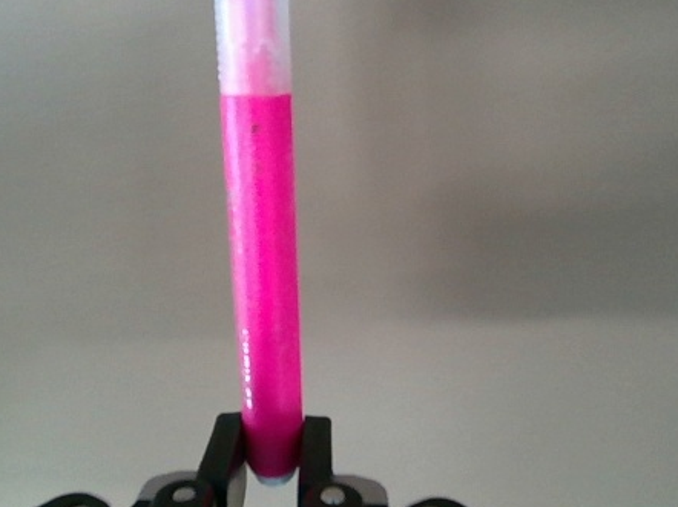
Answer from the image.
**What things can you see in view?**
A bright pink pen or marker, black gripper fingers, and a plain greyish background.

**How much farther off is the surface at column 514, row 55 than the pen at column 258, row 250, in centimetres? Number only.**
5.2

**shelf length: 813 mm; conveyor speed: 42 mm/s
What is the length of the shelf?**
813 mm

**How far is the surface at column 641, row 201 from me, looking through this camera, in centimetres? Number only.**
19.7

**Could you estimate how far the surface at column 217, row 363 is from the camera, in centimetres? Number only.**
27.0

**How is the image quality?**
Somewhat grainy, with soft, dim lighting.

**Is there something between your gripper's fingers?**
Yes, there is.

